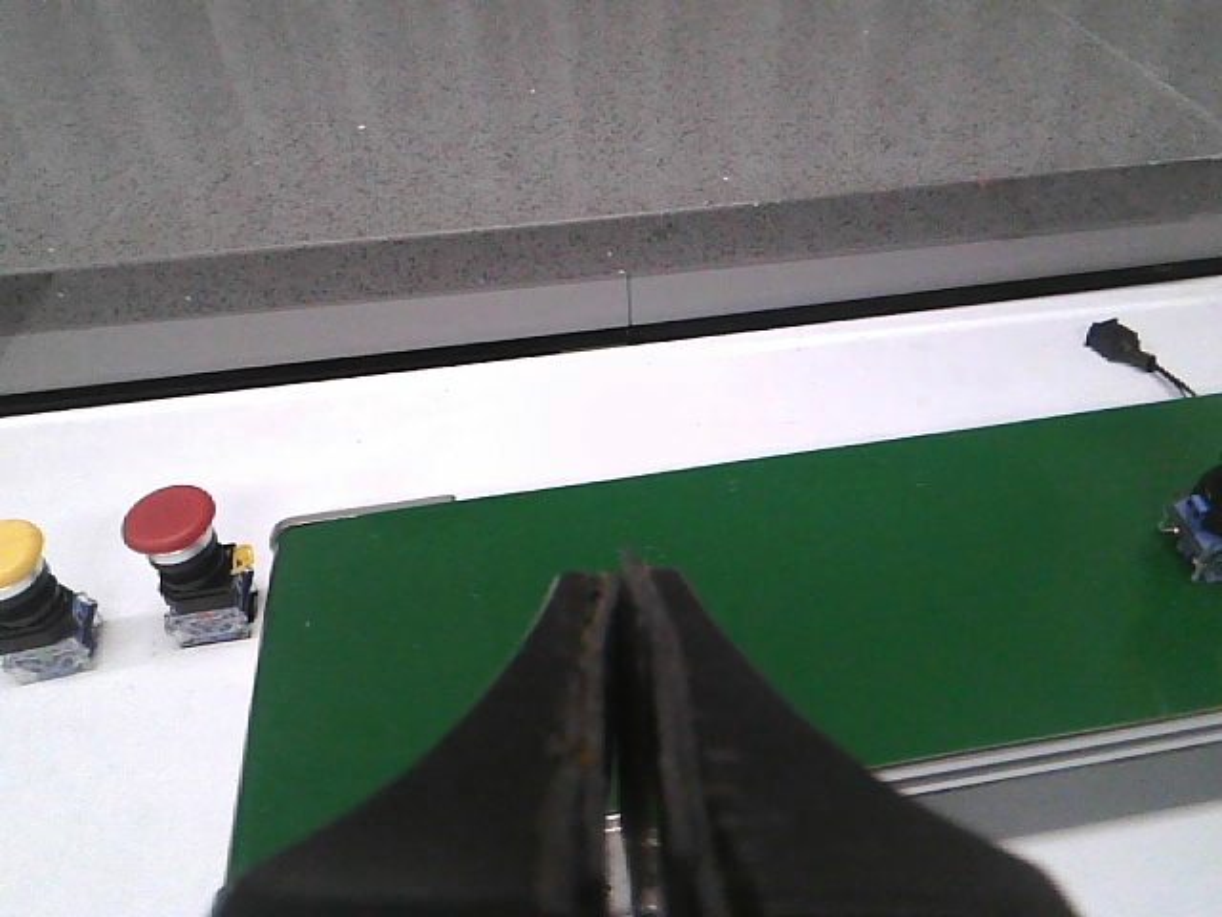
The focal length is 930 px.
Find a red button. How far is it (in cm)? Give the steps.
Location: (176, 535)
Edges: (125, 520), (212, 520)
Span in the image = 212 - 125 = 87 px
Real span: about 3.7 cm
Depth = focal length * real span / span in the image = 930 * 3.7 / 87 = 39.6 cm
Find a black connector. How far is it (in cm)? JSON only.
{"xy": [1116, 344], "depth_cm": 56.3}
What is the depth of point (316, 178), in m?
0.59
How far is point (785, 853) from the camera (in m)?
0.06
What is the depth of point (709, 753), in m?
0.07
